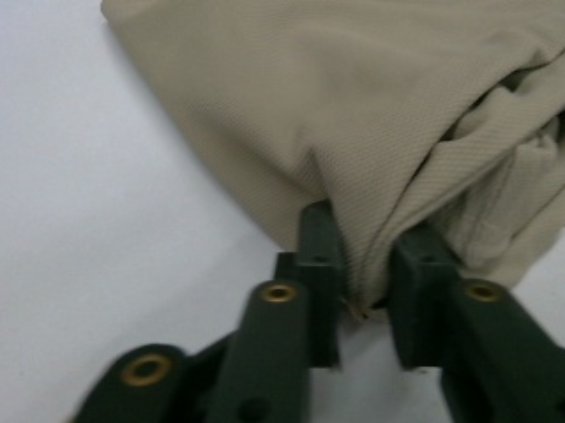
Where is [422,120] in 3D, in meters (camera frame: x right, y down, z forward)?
(0.032, -0.020, 0.083)

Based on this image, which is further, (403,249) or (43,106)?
(43,106)

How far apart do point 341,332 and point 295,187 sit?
3.9 centimetres

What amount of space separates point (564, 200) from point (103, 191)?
0.457 feet

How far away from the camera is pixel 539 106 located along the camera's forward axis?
0.082 m

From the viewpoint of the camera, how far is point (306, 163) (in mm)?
97

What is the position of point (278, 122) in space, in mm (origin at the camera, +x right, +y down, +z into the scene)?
(-1, -24, 105)

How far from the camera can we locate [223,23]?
5.27 inches

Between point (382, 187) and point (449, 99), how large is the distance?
2.6cm

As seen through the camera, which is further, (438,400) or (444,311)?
(438,400)

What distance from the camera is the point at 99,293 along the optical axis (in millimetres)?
113

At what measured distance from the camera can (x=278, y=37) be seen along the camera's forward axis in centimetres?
12.4

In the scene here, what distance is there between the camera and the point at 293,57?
0.384ft

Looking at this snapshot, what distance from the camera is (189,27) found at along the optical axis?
0.463 feet

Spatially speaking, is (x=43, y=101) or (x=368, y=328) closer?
(x=368, y=328)

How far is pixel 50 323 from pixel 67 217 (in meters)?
0.034

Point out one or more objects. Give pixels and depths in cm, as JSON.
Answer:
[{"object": "folded tan cloth", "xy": [401, 113], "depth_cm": 8.7}]

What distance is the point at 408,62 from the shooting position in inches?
3.90
